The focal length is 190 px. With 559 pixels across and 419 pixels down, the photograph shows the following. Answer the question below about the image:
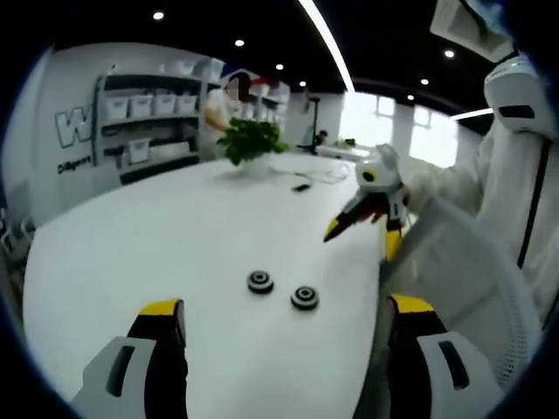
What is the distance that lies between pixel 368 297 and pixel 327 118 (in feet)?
16.855

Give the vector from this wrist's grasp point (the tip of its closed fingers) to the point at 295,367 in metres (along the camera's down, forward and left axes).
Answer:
(0.128, 0.053, -0.012)

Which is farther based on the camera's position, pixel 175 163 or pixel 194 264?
pixel 175 163

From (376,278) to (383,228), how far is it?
0.248m

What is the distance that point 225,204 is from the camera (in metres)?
0.594

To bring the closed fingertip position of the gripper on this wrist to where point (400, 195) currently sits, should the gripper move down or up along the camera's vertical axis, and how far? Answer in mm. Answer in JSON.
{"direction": "up", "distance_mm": 91}

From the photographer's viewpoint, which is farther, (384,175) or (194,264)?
(194,264)

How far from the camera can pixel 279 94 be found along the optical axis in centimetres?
389.7

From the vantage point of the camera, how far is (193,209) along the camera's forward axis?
0.539m

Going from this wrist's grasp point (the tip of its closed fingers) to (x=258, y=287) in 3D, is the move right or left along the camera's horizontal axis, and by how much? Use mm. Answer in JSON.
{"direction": "left", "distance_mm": 43}

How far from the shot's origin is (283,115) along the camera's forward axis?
4.309 meters

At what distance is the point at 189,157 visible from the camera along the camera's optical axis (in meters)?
2.462

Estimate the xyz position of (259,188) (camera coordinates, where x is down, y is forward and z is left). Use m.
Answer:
(-0.105, 0.764, 0.098)

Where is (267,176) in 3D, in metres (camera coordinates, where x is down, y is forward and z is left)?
(-0.197, 0.959, 0.082)

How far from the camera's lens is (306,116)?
4.392m

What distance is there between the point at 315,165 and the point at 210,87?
229.0cm

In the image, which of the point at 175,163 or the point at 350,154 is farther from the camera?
the point at 350,154

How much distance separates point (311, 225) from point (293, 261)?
0.541 feet

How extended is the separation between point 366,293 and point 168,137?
288.4 centimetres

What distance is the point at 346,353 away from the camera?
18.3cm

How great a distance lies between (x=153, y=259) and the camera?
0.312 metres

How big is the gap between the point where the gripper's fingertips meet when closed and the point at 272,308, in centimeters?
16.4

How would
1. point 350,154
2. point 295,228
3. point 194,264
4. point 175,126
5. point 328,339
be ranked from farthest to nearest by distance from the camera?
point 350,154, point 175,126, point 295,228, point 194,264, point 328,339

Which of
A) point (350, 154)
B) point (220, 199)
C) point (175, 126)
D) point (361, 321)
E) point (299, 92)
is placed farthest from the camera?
point (299, 92)

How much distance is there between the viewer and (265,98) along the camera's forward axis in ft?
10.815

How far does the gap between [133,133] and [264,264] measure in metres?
2.525

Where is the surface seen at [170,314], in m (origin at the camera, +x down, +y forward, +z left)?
(0.052, 0.073, 0.059)
